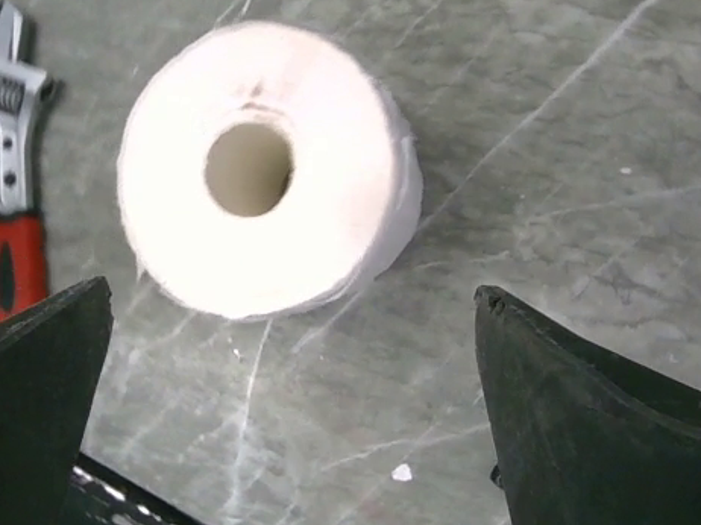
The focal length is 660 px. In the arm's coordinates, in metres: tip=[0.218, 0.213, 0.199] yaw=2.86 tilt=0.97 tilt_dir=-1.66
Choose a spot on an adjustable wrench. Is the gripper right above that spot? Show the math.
Adjustable wrench: at (12, 84)
Going straight down, the gripper lands at: (404, 277)
Gap right in the image ≈ -0.221 m
Gap up in the image ≈ 0.109 m
Image right, in the arm's axes = (cos(yaw), sin(yaw)) = (cos(2.86), sin(2.86)) = (-0.961, 0.278)
Image up, in the arm's axes = (-sin(yaw), cos(yaw)) = (-0.278, -0.961)
Move = gap right × image right + gap up × image up = -0.221 × (-0.961, 0.278) + 0.109 × (-0.278, -0.961) = (0.182, -0.166) m
Target = tip + move = (0.218, 0.213) + (0.182, -0.166) = (0.400, 0.047) m
Distance to move = √(0.182² + (-0.166)²) = 0.246 m
Lined up (within 0.02 m)? 0.246 ≥ 0.02, so no
